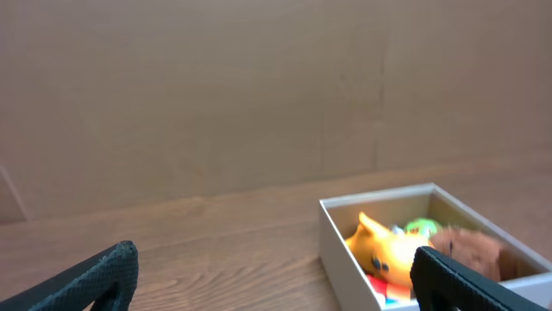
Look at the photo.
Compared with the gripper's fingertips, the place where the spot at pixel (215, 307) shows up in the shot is lower.
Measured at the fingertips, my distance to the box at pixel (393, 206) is 38.4 cm.
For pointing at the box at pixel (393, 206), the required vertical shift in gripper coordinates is down.
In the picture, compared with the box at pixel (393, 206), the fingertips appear lower.
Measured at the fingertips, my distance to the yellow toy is 27.5 cm.
